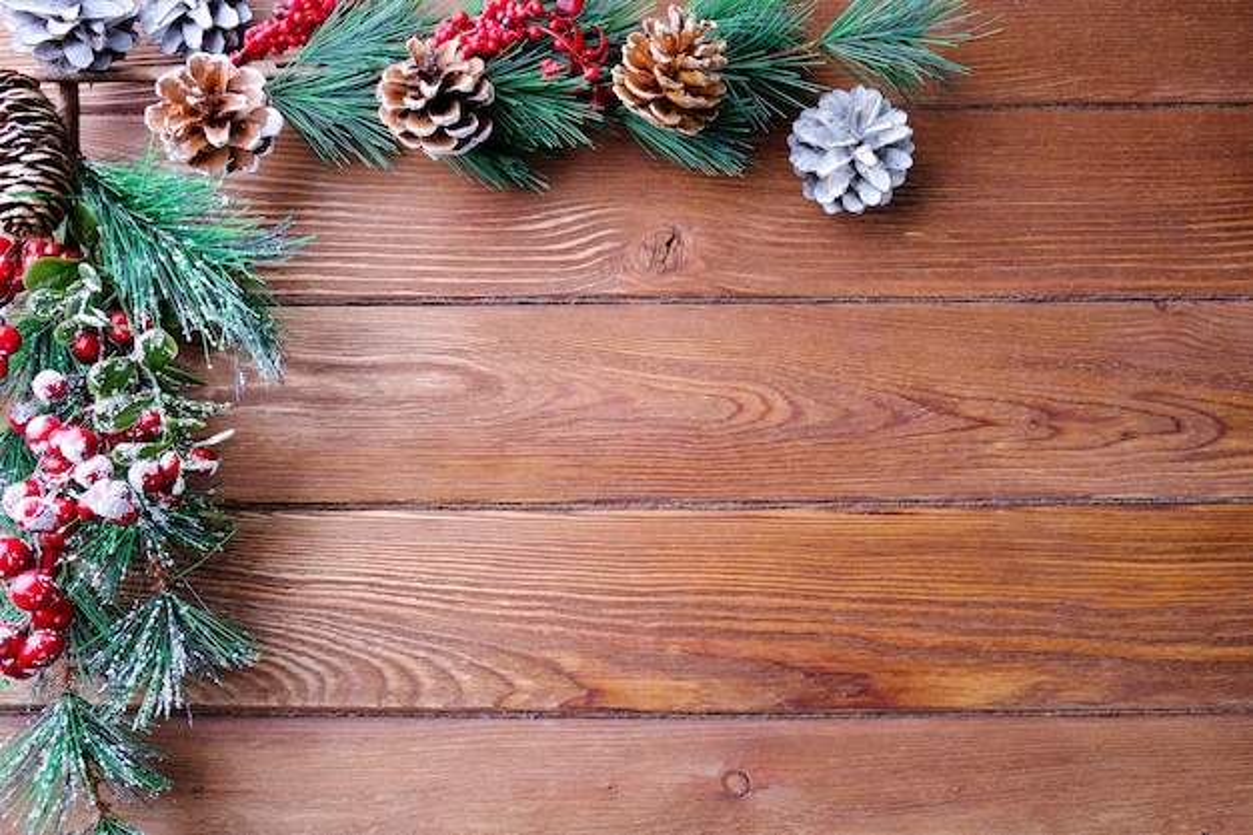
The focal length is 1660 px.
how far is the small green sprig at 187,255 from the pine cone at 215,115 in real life Going straight from the pine cone at 215,115 to the small green sprig at 187,255 covers 5.8 centimetres.
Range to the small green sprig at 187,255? The small green sprig at 187,255 appears at a camera distance of 68.2 centimetres.
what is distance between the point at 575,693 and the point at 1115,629 The actual distance between the point at 575,693 and the point at 1115,629 is close to 24.3 centimetres.
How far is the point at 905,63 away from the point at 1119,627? The point at 905,63 and the point at 1119,627 sit about 26.8 centimetres from each other.
